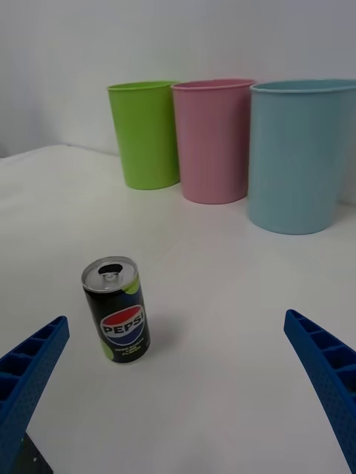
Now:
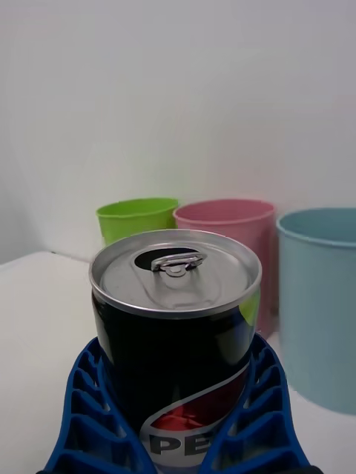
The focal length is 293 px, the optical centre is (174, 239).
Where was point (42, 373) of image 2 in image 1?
[68, 215]
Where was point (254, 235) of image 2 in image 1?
[235, 101]
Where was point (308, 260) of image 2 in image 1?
[268, 109]
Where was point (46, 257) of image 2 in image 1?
[62, 148]
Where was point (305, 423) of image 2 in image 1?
[257, 238]
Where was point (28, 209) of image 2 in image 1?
[43, 102]
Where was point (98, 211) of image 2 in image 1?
[108, 87]
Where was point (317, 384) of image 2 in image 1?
[270, 213]
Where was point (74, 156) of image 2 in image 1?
[84, 42]
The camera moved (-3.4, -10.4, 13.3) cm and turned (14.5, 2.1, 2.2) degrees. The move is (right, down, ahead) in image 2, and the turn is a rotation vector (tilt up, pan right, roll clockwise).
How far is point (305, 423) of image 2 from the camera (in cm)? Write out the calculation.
In image 1: (257, 238)
Lens distortion: too large to triangulate
Depth by eye ≈ 34.2 cm
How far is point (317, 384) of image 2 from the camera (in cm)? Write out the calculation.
In image 1: (270, 213)
Lens distortion: small
Without the rotation = (270, 213) rotated by (-14.5, -2.1, -2.2) degrees = (259, 284)
Shift in y = 284 - 384 = -100 px
Pixels from centre = 284 - 239 = 45 px
Depth = (focal length × move down - pixels from centre × move ahead) / shift = (293 × (-10.4) - 45 × 13.3) / (-100) = (-3047.2 - 598.5) / (-100) = -3645.7 / (-100) = 36.5 cm
